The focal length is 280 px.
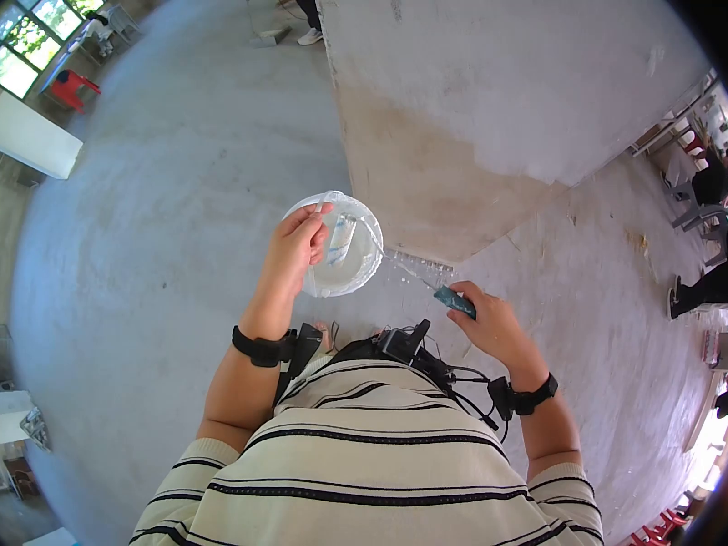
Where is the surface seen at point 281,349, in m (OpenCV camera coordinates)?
(-0.098, 0.092, 0.317)

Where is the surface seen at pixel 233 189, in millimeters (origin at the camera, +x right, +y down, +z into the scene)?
(-801, -528, 1547)

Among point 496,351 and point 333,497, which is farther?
point 496,351

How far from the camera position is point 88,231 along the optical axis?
1.451 meters

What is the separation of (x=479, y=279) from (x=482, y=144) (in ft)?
3.551

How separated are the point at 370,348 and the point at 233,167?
5.234 feet

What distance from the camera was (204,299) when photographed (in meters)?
1.446

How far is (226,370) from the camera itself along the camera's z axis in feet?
0.981

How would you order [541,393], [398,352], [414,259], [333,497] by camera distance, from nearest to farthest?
1. [333,497]
2. [541,393]
3. [398,352]
4. [414,259]

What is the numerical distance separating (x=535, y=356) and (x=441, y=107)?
40.1cm

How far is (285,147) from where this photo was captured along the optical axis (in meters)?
1.538

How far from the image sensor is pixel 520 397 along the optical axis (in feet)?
1.046

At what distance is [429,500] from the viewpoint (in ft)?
0.510

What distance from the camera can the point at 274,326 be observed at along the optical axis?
0.309m

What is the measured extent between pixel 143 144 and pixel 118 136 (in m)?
0.347

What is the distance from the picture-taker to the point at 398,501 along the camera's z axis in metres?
0.154

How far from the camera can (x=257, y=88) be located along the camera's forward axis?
1.512 m

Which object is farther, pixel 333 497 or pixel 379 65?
pixel 379 65

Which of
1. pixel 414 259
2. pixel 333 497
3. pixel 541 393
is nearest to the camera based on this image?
pixel 333 497

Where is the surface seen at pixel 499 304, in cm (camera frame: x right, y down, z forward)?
(18.7, 4.2, 35.3)

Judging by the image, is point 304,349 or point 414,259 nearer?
point 304,349

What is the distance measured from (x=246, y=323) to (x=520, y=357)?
34.7cm

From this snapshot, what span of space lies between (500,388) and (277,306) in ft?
1.137
